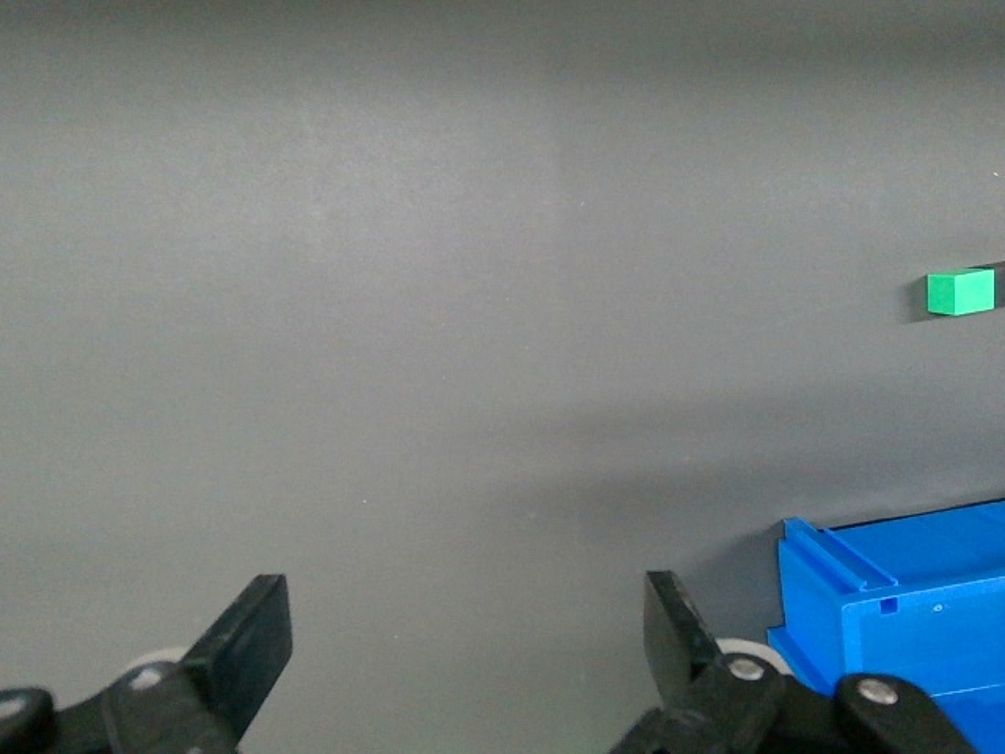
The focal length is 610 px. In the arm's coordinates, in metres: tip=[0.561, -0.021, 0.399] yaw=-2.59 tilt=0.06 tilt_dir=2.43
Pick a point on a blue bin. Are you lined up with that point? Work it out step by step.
Blue bin: pixel (899, 596)
Going straight down, the gripper lands at: (488, 389)
Error right in the picture ≈ 0.305 m
Error up in the picture ≈ -0.144 m
Picture right, in the arm's axes = (cos(yaw), sin(yaw)) = (cos(-2.59), sin(-2.59)) = (-0.852, -0.524)
Picture up, in the arm's axes = (-sin(yaw), cos(yaw)) = (0.524, -0.852)
Move = error right × picture right + error up × picture up = 0.305 × (-0.852, -0.524) + (-0.144) × (0.524, -0.852) = (-0.335, -0.037) m
Target = tip + move = (0.561, -0.021) + (-0.335, -0.037) = (0.226, -0.058) m
Distance to move = √((-0.335)² + (-0.037)²) = 0.337 m
Lined up (within 0.02 m)? 0.337 ≥ 0.02, so no
